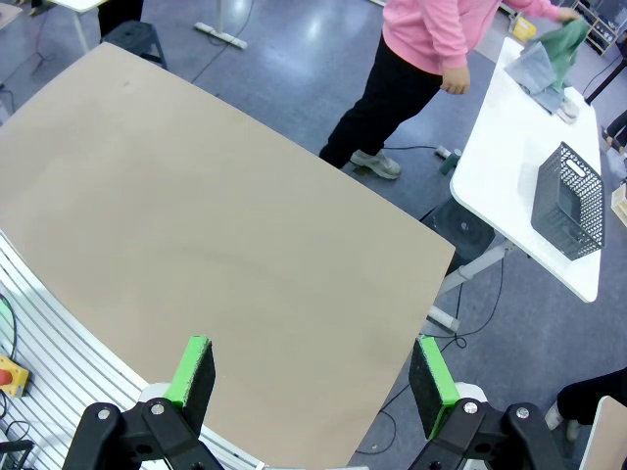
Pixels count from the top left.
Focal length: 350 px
Given 30 cm, is the spot at pixel <184, 244> nearer the camera than that?
A: Yes
B: No
B
How far into the scene is the spot at pixel <583, 88>, counting from the camera?
A: 521.1 cm
B: 304.5 cm
B
Guess how far the spot at pixel <387, 156> is from the lens.
A: 110.3 cm
B: 200.8 cm
B
How far into the scene is the spot at pixel <154, 271>, counting from the camera?
A: 63.1 cm
B: 33.5 cm
C: 118.9 cm
A
Which is the more distant of the spot at pixel <459, 276> and the spot at pixel <554, 249>?
A: the spot at pixel <459, 276>
B: the spot at pixel <554, 249>
A
What's the camera's distance to the spot at pixel <597, 137>?
A: 267.4 cm
B: 119.0 cm
C: 178.4 cm
B
Can you estimate how far the spot at pixel <554, 249> is from the spot at pixel <597, 137>?
A: 144.0 cm
B: 83.8 cm
B
